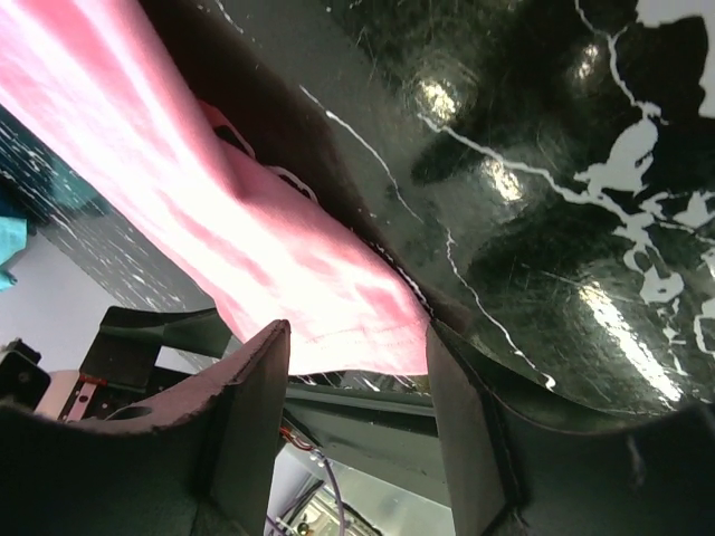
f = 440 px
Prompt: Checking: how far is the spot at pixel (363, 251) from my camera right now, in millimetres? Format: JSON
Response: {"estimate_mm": 161}

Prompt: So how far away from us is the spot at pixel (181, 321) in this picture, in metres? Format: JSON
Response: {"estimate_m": 0.341}

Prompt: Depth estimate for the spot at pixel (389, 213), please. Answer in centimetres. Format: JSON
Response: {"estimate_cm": 14.6}

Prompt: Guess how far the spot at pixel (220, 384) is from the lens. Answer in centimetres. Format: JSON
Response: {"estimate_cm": 9.0}

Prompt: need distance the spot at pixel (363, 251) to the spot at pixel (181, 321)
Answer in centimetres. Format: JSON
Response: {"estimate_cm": 23.4}

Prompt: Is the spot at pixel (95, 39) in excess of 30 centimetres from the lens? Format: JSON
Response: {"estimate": false}

